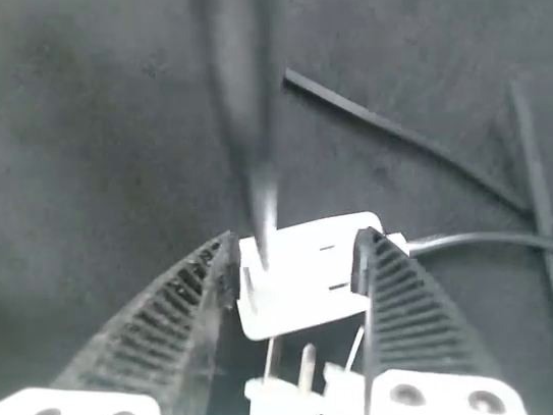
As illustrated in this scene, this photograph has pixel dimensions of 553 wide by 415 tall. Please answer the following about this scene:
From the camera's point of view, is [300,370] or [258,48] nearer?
[300,370]

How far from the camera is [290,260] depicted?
148mm

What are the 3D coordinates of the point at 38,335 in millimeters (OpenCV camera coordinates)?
(-79, 42, 157)

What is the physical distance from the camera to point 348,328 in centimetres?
15.6

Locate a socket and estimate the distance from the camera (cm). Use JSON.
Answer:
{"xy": [308, 276], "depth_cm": 14.5}

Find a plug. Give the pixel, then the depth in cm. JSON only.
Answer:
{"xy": [277, 402], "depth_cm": 14.1}

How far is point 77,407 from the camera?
0.076m

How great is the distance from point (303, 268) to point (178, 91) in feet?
0.265

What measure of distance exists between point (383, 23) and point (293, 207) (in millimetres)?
80

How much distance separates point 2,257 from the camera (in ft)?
0.528

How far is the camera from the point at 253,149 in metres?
0.167

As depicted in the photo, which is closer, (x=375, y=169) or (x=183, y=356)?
(x=183, y=356)

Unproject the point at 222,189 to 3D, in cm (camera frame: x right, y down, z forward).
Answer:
(-1.9, -0.7, 16.5)

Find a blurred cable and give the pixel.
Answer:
[251,121]

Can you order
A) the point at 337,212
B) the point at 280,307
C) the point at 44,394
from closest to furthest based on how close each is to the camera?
1. the point at 44,394
2. the point at 280,307
3. the point at 337,212

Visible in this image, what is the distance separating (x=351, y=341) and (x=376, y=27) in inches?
4.56

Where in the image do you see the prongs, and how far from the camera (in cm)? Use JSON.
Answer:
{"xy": [308, 359], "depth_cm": 15.0}

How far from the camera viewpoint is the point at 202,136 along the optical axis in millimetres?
168

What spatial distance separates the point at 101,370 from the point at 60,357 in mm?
82

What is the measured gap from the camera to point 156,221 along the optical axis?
0.163m

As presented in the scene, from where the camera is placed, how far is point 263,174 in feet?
0.543
